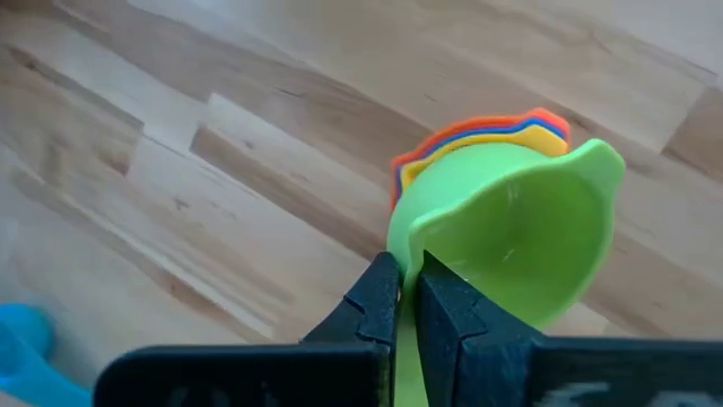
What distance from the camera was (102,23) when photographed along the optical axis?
25.5 cm

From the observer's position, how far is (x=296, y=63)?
0.226 m

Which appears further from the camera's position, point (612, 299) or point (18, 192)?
point (18, 192)

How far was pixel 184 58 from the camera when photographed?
244mm

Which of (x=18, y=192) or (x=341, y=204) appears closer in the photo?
(x=341, y=204)

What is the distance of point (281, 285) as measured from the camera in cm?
24.7

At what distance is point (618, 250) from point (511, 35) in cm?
13.1

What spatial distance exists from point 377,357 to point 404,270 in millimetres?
59

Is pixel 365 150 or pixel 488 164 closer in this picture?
pixel 488 164

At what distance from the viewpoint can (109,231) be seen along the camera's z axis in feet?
0.904

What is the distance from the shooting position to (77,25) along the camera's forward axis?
10.24 inches

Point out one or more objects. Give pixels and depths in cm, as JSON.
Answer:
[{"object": "green plastic measuring cup", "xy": [511, 240], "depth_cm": 13.2}]

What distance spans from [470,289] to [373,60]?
173 millimetres

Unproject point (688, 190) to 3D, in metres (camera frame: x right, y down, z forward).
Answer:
(0.165, -0.007, 0.187)

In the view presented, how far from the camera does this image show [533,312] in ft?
0.418

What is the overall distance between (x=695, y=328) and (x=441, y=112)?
179 mm

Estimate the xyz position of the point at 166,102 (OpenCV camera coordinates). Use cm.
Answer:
(-14.0, -7.1, 25.1)

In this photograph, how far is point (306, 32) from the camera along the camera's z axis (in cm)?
22.2
